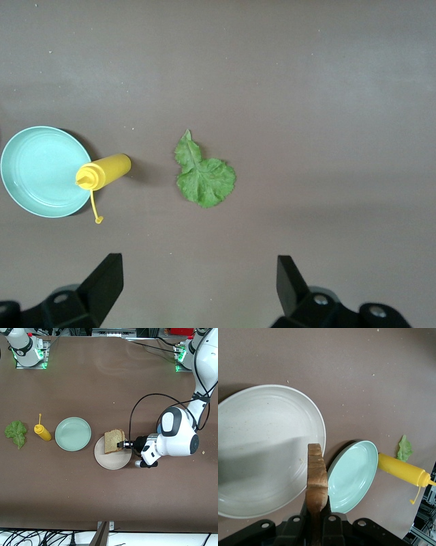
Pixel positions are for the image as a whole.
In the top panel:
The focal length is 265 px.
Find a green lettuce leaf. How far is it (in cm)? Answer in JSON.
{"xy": [203, 177], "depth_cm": 56.7}
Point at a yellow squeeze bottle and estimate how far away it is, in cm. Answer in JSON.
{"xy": [105, 171], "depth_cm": 44.5}
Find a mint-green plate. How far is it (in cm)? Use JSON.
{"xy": [38, 171], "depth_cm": 57.3}
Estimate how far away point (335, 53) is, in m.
0.528
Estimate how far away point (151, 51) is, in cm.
53.2
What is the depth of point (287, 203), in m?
0.586
